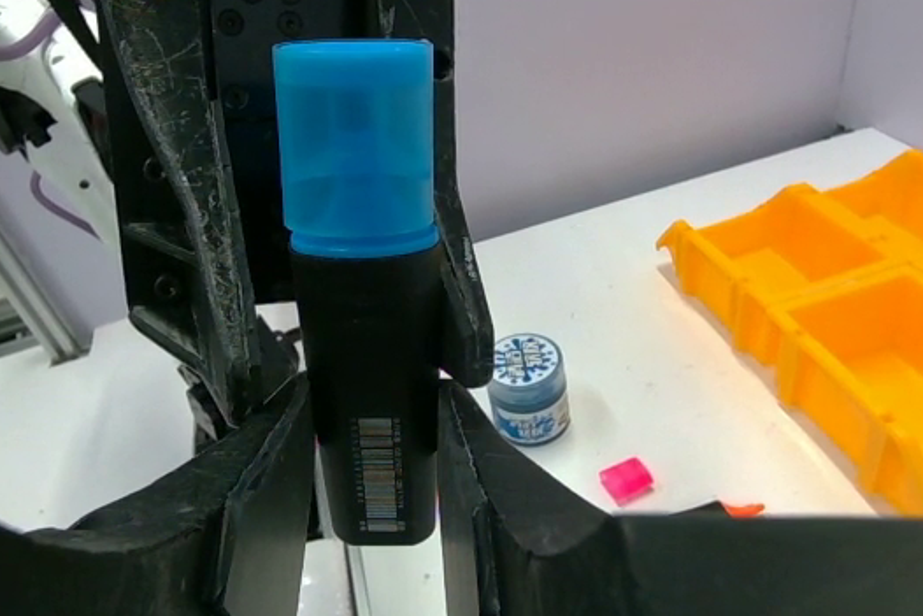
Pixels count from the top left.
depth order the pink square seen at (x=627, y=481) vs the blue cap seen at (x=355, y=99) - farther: The pink square
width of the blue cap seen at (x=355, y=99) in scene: 2.5 cm
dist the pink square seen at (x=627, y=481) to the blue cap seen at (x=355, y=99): 47.4 cm
